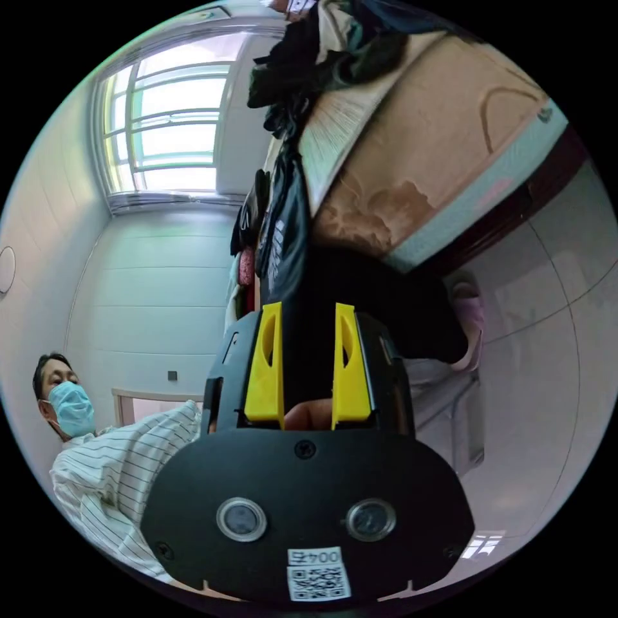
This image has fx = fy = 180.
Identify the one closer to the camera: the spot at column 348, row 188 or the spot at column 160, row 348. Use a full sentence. In the depth comparison of the spot at column 348, row 188 and the spot at column 160, row 348, the closer one is the spot at column 348, row 188.
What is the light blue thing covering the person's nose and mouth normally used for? Filtering germs and dust from breath
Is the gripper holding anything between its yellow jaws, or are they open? The yellow jaws are open and don't appear to be gripping any object.
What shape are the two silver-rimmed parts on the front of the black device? Round
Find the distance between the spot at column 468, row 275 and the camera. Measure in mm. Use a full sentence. Measured from the camera, the spot at column 468, row 275 is 453 millimetres away.
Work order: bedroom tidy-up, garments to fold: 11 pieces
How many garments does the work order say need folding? 11 pieces
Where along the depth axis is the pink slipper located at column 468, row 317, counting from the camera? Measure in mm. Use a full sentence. From the viewpoint of this photo, the pink slipper located at column 468, row 317 is 411 millimetres away.
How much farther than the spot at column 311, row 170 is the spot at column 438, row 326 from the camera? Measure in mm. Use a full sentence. The depth gap between the spot at column 311, row 170 and the farther spot at column 438, row 326 is 67 millimetres.
